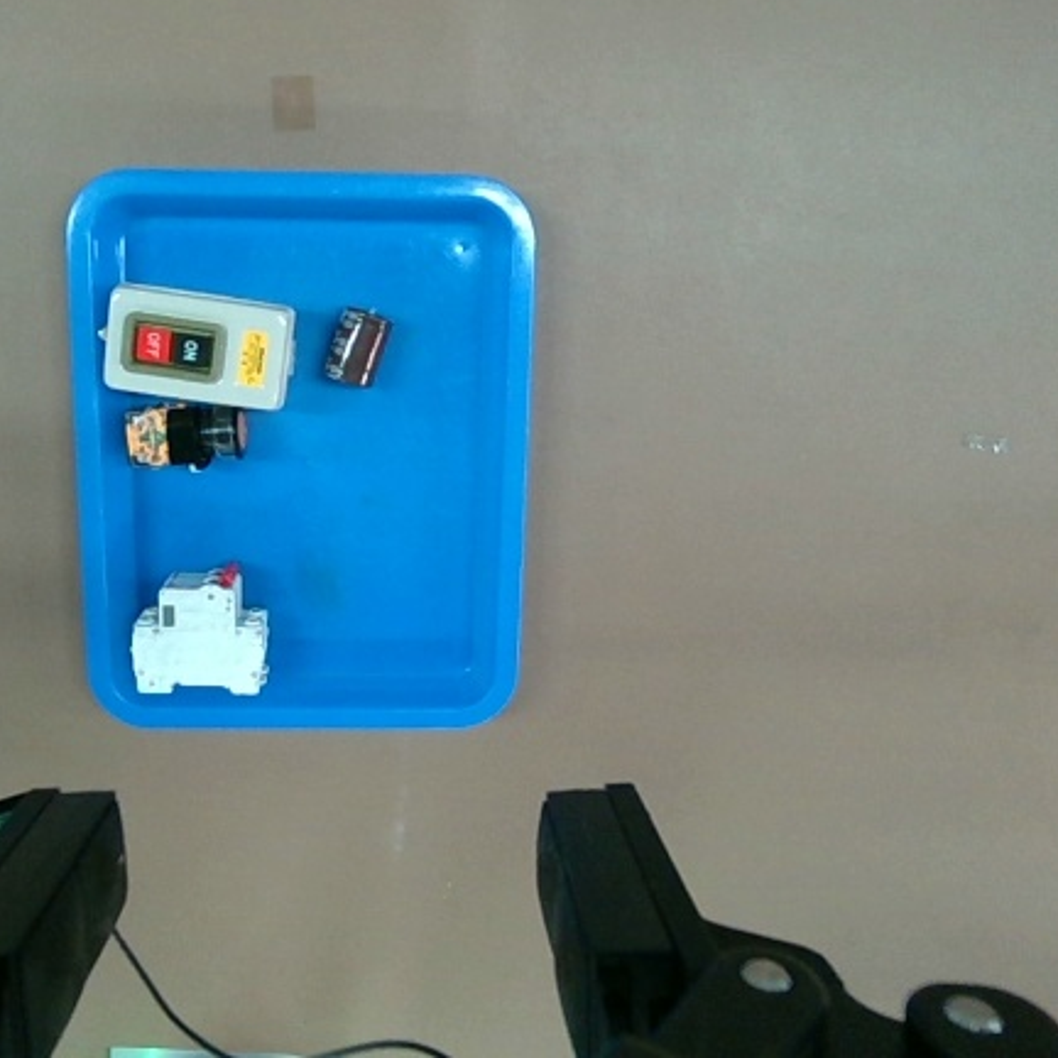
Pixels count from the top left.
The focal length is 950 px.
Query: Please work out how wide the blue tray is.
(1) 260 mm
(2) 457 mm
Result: (1)
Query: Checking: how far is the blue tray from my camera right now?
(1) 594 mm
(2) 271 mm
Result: (1)
